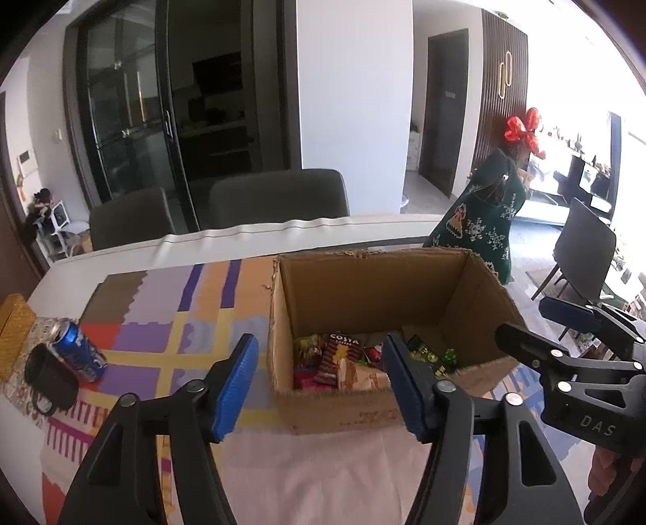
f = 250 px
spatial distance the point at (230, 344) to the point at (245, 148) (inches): 122.3
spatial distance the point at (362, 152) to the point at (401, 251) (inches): 45.8
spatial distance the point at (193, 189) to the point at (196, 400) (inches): 131.8
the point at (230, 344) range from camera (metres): 0.345
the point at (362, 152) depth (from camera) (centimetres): 121.9
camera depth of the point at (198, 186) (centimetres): 284.7
